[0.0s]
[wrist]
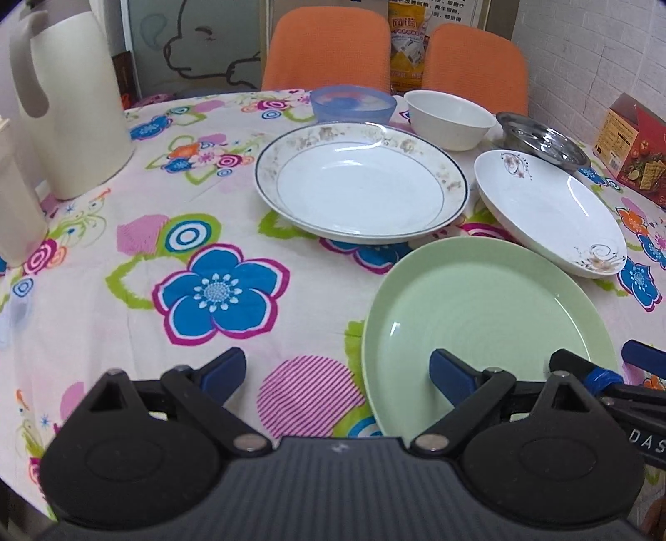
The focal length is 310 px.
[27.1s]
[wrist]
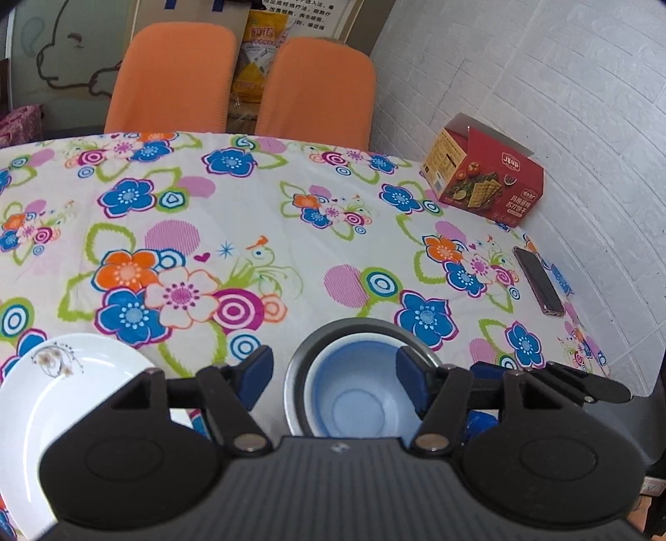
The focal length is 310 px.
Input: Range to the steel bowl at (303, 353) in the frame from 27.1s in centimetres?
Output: 22.2 cm
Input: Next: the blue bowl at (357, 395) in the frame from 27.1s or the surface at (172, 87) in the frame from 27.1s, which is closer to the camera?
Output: the blue bowl at (357, 395) in the frame from 27.1s
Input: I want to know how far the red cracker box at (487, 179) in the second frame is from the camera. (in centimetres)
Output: 52.3 cm
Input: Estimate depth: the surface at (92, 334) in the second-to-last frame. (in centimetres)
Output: 15.7 cm
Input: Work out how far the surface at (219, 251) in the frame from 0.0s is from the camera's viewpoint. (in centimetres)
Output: 21.1 cm
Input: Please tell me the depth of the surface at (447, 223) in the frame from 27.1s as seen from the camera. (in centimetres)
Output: 51.9 cm
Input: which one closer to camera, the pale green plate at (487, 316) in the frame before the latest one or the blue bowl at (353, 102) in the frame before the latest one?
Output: the pale green plate
